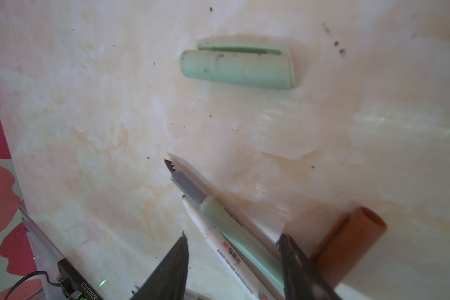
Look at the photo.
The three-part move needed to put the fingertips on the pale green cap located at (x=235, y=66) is 0.2 centimetres to the right, 8.3 centimetres up and 2.2 centimetres forward.
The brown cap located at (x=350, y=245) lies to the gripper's right.
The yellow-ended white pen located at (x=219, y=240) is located 2.1 centimetres from the end effector's fingertips.
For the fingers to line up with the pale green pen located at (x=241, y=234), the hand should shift 0.5 centimetres to the right.
